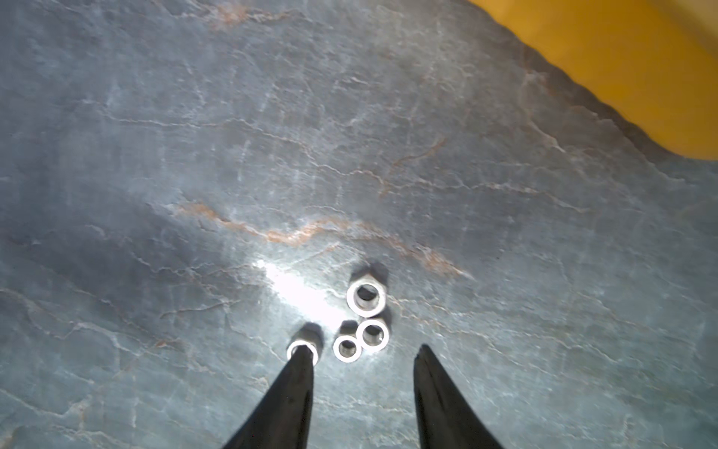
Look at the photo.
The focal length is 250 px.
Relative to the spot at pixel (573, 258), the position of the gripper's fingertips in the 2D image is lower.
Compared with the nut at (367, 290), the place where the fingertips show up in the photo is lower.
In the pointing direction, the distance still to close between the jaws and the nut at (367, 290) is 0.05 meters.
